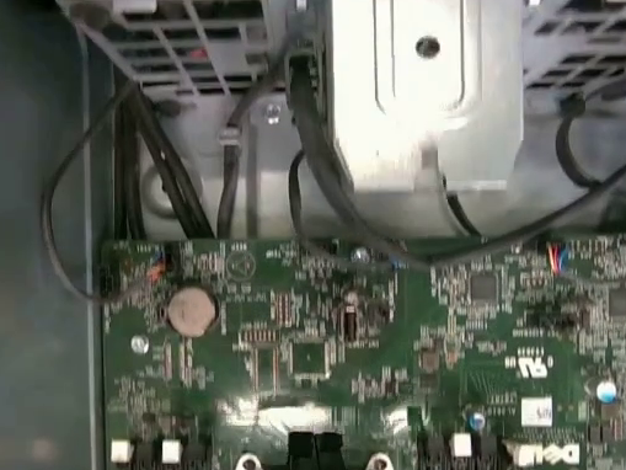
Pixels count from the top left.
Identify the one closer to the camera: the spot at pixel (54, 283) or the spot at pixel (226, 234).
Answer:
spot at pixel (54, 283)
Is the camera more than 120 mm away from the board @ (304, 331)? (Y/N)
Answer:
Y.
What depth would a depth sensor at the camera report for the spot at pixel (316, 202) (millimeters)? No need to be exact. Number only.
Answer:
221
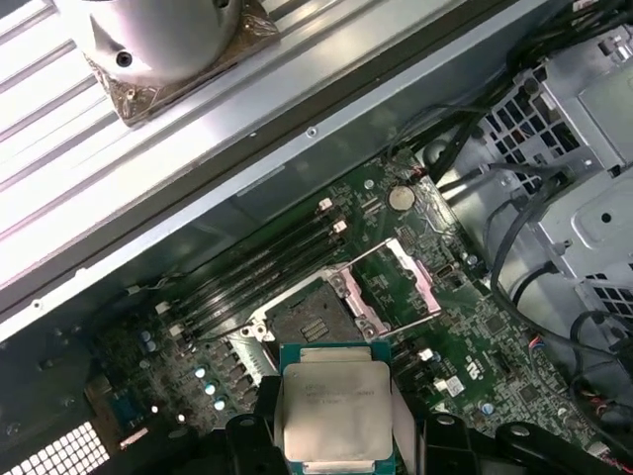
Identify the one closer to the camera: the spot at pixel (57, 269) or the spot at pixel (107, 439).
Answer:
spot at pixel (57, 269)
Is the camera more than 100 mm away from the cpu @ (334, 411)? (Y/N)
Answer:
Y.
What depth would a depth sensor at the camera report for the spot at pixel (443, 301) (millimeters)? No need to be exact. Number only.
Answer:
308
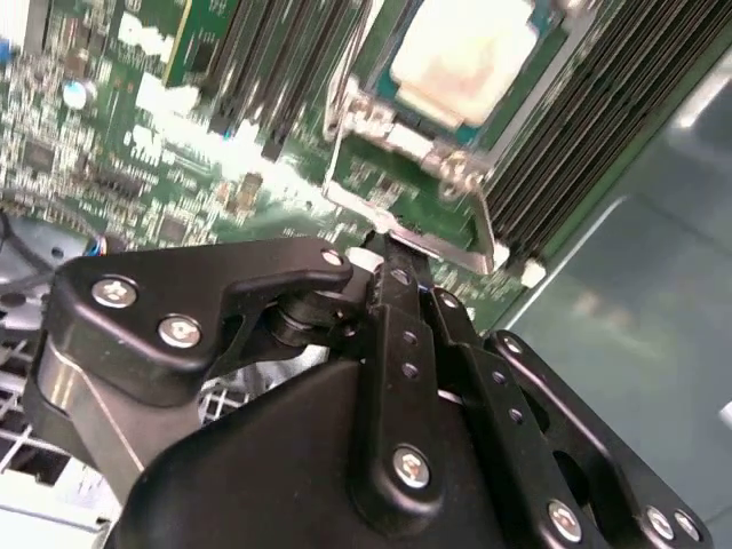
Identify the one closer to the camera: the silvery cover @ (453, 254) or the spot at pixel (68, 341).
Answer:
spot at pixel (68, 341)
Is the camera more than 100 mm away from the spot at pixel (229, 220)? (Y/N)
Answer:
Y.
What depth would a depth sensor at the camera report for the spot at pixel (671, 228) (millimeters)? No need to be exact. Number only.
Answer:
166
